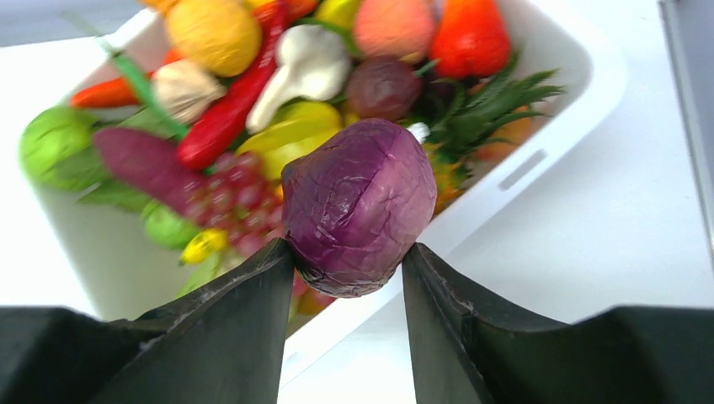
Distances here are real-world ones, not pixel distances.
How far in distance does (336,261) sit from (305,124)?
181mm

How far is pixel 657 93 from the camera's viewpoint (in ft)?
1.227

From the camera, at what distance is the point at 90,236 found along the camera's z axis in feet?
1.033

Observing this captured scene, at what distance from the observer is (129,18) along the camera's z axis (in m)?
0.505

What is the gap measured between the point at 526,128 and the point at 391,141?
19.9cm

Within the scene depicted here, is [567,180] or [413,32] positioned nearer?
[413,32]

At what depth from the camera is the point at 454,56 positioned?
263 mm

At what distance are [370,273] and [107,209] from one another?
0.340 meters

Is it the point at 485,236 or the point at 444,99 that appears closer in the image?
the point at 444,99

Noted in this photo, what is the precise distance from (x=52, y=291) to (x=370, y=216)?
503 millimetres

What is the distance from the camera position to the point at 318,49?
283mm

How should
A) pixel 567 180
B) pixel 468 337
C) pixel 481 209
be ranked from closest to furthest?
pixel 468 337 → pixel 481 209 → pixel 567 180

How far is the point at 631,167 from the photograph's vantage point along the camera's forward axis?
1.196ft

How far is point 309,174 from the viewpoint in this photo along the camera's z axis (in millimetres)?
127

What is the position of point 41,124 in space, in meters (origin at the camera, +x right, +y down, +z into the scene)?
(-0.249, -0.060, 0.286)

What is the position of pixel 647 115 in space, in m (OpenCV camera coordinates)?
(0.304, -0.088, 0.371)

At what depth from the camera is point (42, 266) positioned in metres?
0.447

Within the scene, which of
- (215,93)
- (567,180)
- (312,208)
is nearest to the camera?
(312,208)

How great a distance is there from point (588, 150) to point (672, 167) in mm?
79

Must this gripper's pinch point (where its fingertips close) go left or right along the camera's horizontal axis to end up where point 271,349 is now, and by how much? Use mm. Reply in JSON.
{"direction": "left", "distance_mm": 22}

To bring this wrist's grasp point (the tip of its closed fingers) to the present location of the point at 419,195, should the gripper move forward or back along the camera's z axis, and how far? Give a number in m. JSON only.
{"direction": "back", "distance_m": 0.024}

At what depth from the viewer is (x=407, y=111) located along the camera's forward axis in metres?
0.290

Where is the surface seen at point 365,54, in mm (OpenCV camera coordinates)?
(10, -120, 298)

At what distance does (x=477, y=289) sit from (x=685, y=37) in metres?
0.481

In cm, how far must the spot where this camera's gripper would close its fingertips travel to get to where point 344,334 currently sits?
11.2

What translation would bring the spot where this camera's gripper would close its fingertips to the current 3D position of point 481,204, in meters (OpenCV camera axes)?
(0.086, -0.015, 0.089)

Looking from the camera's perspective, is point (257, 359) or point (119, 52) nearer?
point (257, 359)
